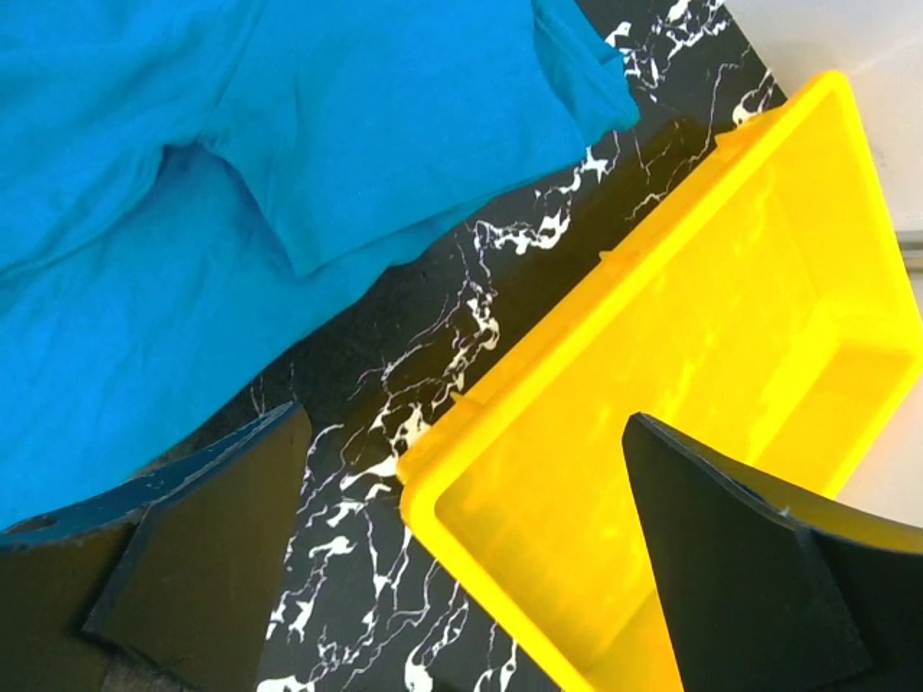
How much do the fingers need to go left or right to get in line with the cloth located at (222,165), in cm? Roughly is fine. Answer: Best guess: 10 cm left.
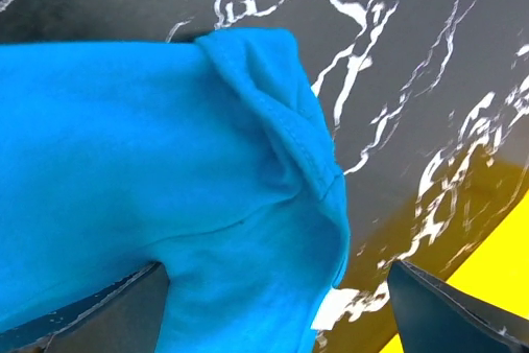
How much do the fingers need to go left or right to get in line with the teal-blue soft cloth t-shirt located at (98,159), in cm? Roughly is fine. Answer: Best guess: 5 cm left.
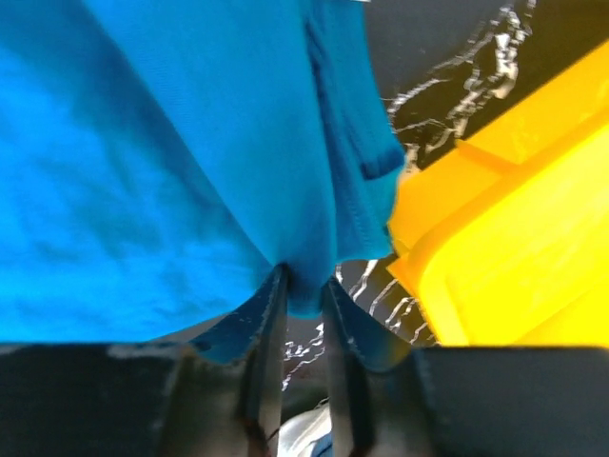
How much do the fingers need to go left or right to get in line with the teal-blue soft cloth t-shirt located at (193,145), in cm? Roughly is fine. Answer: Best guess: 3 cm left.
